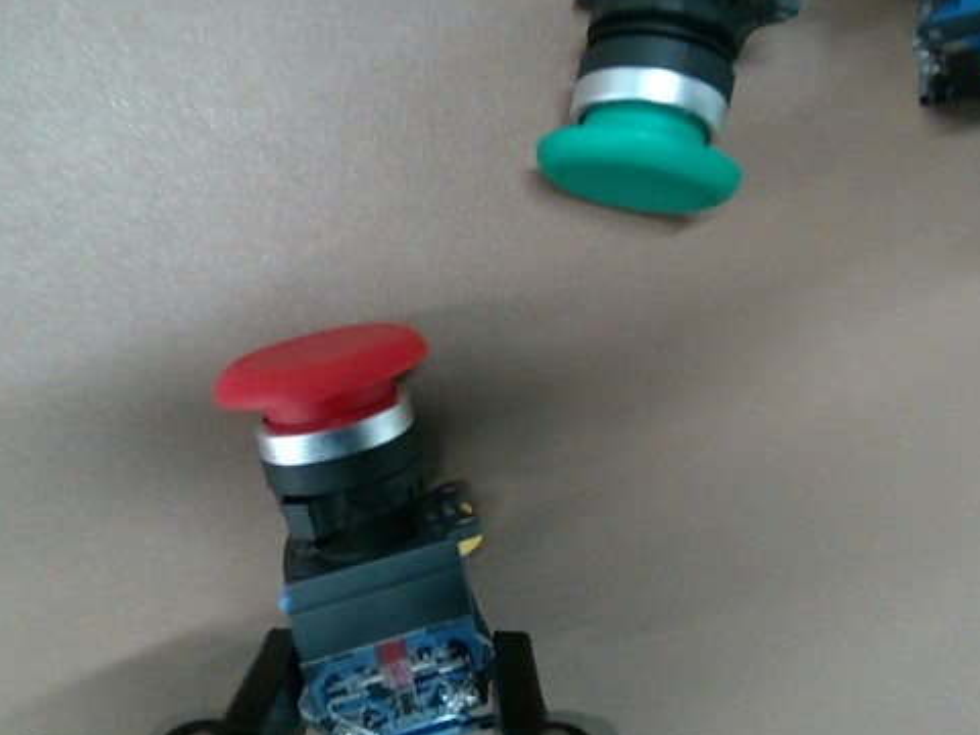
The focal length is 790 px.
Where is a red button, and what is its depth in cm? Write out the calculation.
Pixel: (319, 380)
Opposite edges: (224, 406), (424, 356)
Size in the image = sqrt((424 - 224)**2 + (406 - 356)**2) = 206 px
True size ~ 3.5 cm
Depth = focal length * true size / size in the image = 790 * 3.5 / 206 = 13.4 cm
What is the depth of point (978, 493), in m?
0.199
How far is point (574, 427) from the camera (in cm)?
17.3
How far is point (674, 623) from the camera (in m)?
0.185
